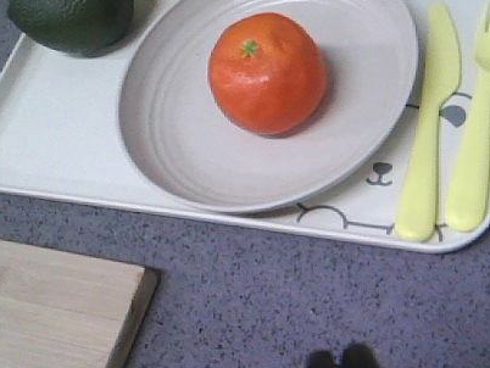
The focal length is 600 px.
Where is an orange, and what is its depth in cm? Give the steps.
Location: (267, 74)
Edge pixels: (229, 28), (304, 121)
Span in the image = sqrt((304 - 229)**2 + (121 - 28)**2) = 119 px
Actual span ~ 7.0 cm
Distance from the camera = focal length * actual span / span in the image = 600 * 7.0 / 119 = 35.3 cm
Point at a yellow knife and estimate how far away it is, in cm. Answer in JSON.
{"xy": [424, 134], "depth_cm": 36.3}
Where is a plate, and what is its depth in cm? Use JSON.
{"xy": [352, 109], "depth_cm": 38.7}
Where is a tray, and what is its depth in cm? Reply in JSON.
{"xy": [35, 134], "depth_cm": 44.1}
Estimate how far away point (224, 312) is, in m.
0.35
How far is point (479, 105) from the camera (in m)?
0.36
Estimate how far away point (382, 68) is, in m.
0.40
